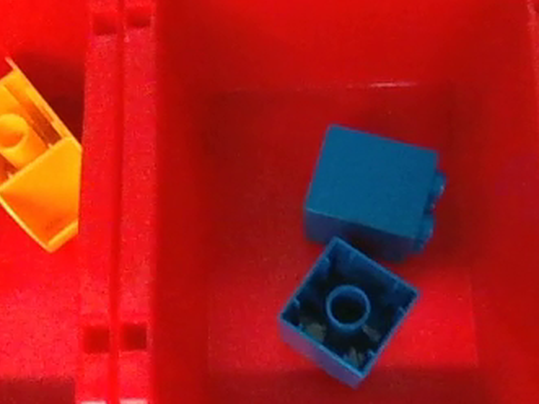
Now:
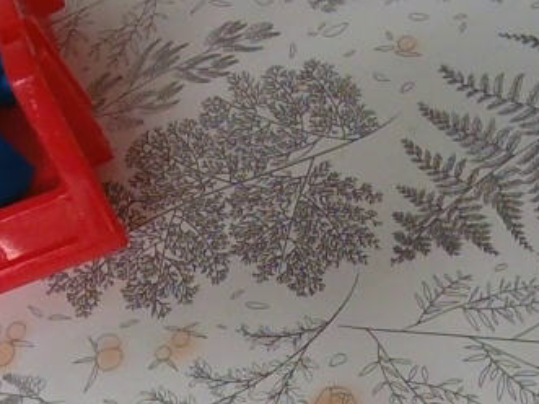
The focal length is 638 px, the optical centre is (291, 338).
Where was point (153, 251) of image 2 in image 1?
out of view
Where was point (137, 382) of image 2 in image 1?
out of view
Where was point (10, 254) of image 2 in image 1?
out of view
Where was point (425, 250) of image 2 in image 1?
out of view
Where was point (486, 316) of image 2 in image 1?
out of view
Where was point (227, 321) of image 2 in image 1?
out of view
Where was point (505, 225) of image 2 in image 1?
out of view
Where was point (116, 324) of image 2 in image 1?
out of view
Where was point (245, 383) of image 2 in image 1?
out of view
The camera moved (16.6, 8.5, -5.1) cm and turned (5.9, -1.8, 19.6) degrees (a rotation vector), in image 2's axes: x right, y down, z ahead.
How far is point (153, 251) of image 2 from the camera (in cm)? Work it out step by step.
Same point in image 1: out of view, so can't triangulate
Depth: about 26.6 cm
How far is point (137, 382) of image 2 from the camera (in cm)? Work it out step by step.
Same point in image 1: out of view, so can't triangulate
Depth: about 25.3 cm
